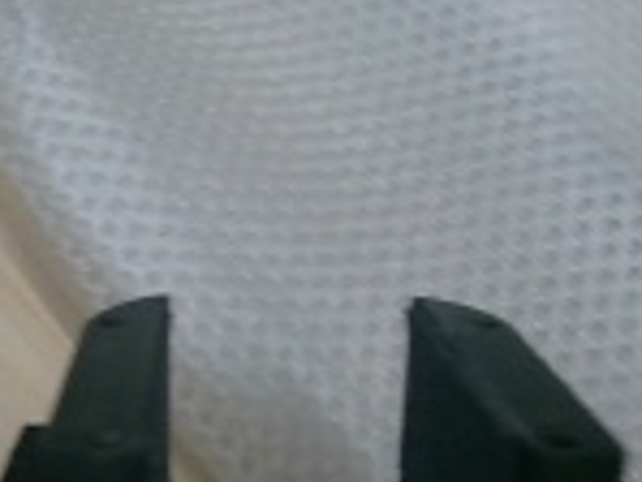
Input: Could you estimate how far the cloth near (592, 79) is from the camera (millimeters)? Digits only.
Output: 174
